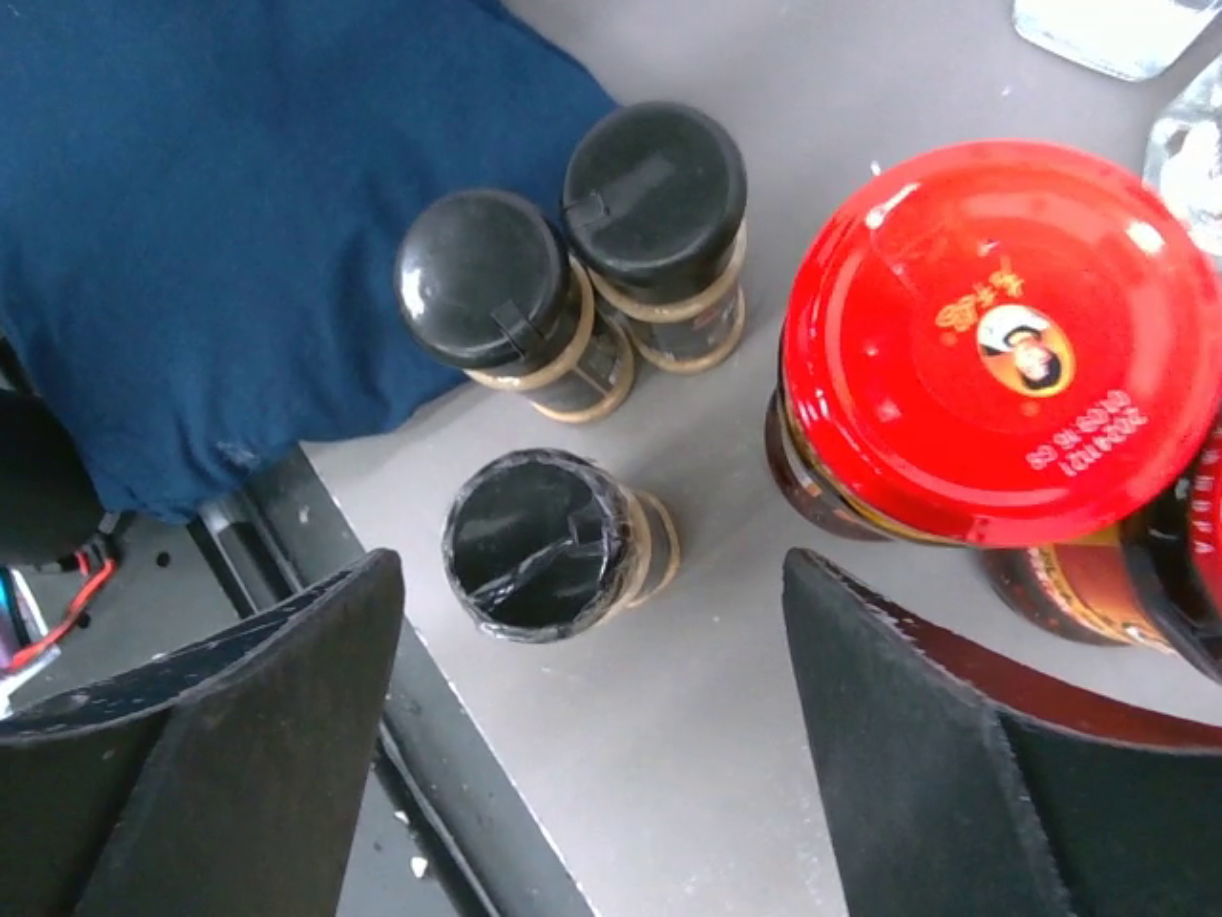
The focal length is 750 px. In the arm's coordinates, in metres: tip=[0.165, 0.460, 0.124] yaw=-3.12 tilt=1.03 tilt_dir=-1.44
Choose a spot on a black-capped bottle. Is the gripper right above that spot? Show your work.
Black-capped bottle: at (493, 295)
Spot straight below the gripper: (595, 566)
Gap right in the image ≈ -0.023 m
Gap up in the image ≈ 0.058 m
Image right, in the arm's axes = (cos(yaw), sin(yaw)) = (cos(-3.12), sin(-3.12)) = (-1.000, -0.022)
Image up, in the arm's axes = (-sin(yaw), cos(yaw)) = (0.022, -1.000)
Move = gap right · image right + gap up · image up = -0.023 · (-1.000, -0.022) + 0.058 · (0.022, -1.000) = (0.024, -0.057) m
New position = tip + move = (0.165, 0.460) + (0.024, -0.057) = (0.189, 0.403) m
Distance to move = √(0.024² + (-0.057)²) = 0.062 m
Lined up (within 0.02 m)? 0.062 ≥ 0.02, so no
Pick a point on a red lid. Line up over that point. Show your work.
Red lid: at (1003, 339)
Spot straight below the gripper: (595, 566)
Gap right in the image ≈ 0.069 m
Gap up in the image ≈ 0.035 m
Image right, in the arm's axes = (cos(yaw), sin(yaw)) = (cos(-3.12), sin(-3.12)) = (-1.000, -0.022)
Image up, in the arm's axes = (-sin(yaw), cos(yaw)) = (0.022, -1.000)
Move = gap right · image right + gap up · image up = 0.069 · (-1.000, -0.022) + 0.035 · (0.022, -1.000) = (-0.068, -0.037) m
New position = tip + move = (0.165, 0.460) + (-0.068, -0.037) = (0.097, 0.423) m
Distance to move = √((-0.068)² + (-0.037)²) = 0.077 m
Lined up before the move (within 0.02 m)? 0.077 ≥ 0.02, so no
